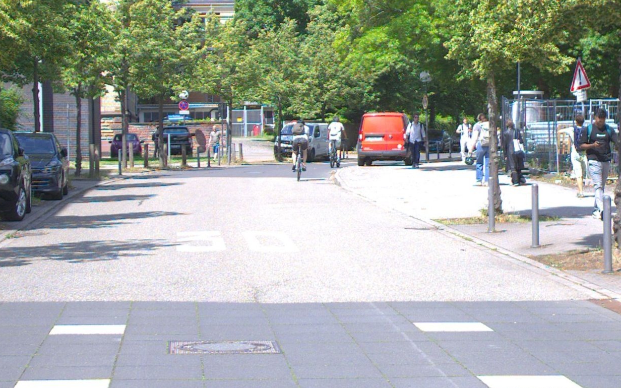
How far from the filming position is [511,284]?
17.2 metres

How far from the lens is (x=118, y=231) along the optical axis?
2567 centimetres

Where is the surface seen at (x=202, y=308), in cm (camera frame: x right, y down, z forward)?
(-93, 98, 1504)

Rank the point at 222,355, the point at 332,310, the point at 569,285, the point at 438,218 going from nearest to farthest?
the point at 222,355, the point at 332,310, the point at 569,285, the point at 438,218

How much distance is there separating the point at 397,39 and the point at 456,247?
150 feet

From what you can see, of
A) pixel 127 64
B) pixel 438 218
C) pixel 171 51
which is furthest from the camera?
pixel 171 51

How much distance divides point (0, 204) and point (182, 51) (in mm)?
30316

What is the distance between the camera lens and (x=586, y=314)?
14718 millimetres

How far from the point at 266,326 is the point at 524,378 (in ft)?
10.2

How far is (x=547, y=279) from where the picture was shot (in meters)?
17.9

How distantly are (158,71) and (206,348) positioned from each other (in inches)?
1856

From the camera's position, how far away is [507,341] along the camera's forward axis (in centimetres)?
1276

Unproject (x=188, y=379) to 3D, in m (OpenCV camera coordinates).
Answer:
(-0.76, 1.15, 10.80)

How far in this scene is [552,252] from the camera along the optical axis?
21.2 m

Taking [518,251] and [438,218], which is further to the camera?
[438,218]

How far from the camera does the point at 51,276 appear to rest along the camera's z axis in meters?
17.8

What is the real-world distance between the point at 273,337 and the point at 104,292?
357 cm

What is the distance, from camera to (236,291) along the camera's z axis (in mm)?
16270

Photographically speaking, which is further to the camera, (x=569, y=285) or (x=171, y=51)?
(x=171, y=51)

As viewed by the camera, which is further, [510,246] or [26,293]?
[510,246]

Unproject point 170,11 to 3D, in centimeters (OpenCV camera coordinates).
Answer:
(-522, -673, 6410)

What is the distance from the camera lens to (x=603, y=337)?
1314 cm

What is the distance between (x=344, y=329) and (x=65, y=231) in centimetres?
1344
